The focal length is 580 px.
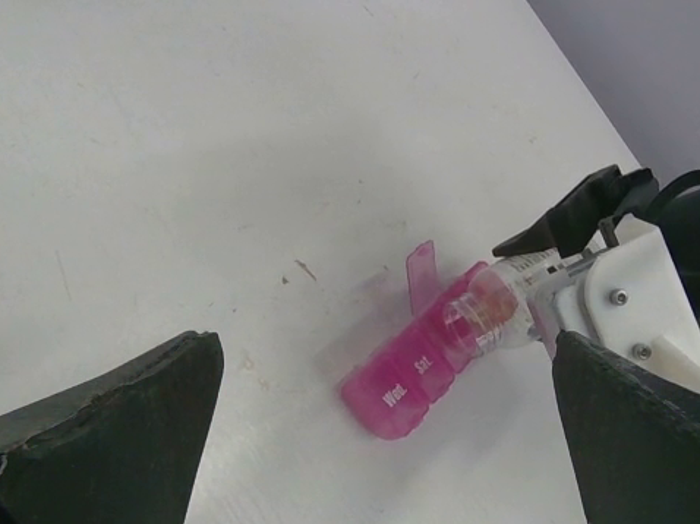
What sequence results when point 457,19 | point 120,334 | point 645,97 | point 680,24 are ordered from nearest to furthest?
point 120,334
point 457,19
point 680,24
point 645,97

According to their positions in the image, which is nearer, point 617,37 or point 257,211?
point 257,211

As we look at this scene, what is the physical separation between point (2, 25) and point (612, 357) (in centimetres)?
32.1

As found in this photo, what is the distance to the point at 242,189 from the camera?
1.075 feet

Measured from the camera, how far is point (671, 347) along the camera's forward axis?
178 mm

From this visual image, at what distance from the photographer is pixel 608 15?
0.650 m

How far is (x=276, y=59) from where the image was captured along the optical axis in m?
0.391

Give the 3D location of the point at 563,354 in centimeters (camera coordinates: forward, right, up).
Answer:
(13.8, 5.2, -2.3)

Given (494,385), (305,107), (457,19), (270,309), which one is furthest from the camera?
(457,19)

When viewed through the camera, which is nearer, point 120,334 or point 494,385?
point 120,334

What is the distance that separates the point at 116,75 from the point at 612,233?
0.869ft

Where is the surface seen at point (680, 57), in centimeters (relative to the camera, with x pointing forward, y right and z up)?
(61.5, 36.5, 22.6)

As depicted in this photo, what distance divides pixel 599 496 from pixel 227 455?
0.183 m

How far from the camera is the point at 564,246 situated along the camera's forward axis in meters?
0.241

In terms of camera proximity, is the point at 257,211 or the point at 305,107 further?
the point at 305,107

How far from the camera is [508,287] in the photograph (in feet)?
1.030

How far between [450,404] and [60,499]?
279mm

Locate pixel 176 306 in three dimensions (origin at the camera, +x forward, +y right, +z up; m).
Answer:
(0.276, -0.082, -0.021)

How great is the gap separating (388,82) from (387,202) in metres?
0.116

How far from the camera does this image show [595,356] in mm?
118

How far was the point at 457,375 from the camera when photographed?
0.350 meters

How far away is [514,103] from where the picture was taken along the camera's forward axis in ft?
1.770
